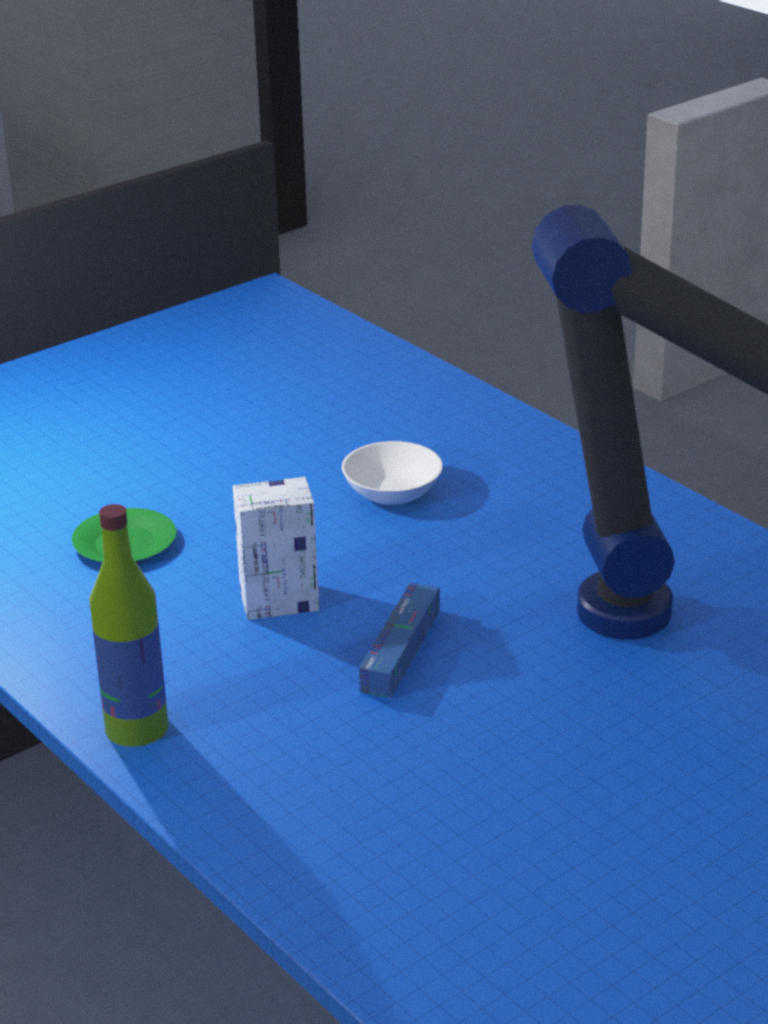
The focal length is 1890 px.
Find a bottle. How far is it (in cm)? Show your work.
Position in the image: (127, 640)
Endpoints: (92, 628), (158, 621)
Size in pixels = sqrt((158 - 92)^2 + (628 - 621)^2) = 66 px
Real size ≈ 7.6 cm
Distance from the camera = focal length * real size / size in pixels = 1890 * 7.6 / 66 = 217.6 cm
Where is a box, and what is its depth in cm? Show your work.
Position in the image: (276, 547)
Endpoints: (272, 481), (282, 614)
Size in pixels = sqrt((282 - 272)^2 + (614 - 481)^2) = 133 px
Real size ≈ 17.5 cm
Distance from the camera = focal length * real size / size in pixels = 1890 * 17.5 / 133 = 248.7 cm
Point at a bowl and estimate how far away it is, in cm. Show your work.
Position in the image: (392, 471)
Endpoints: (343, 473), (439, 473)
Size in pixels = 439 - 343 = 96 px
Real size ≈ 13.7 cm
Distance from the camera = focal length * real size / size in pixels = 1890 * 13.7 / 96 = 269.7 cm
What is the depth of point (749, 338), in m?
2.128
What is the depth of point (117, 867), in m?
3.177
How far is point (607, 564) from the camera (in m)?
2.325
